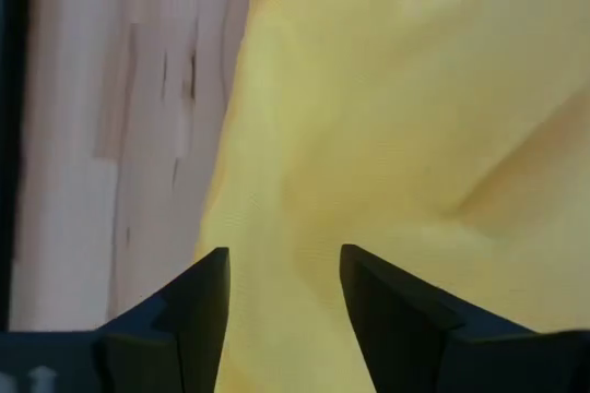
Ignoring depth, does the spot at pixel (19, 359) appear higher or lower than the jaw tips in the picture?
lower

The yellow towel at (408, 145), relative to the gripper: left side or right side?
right

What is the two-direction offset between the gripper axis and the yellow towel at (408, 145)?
right by 2.7 in and up by 0.8 in

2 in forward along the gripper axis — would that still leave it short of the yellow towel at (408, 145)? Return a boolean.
true

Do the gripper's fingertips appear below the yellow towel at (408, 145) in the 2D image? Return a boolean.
true

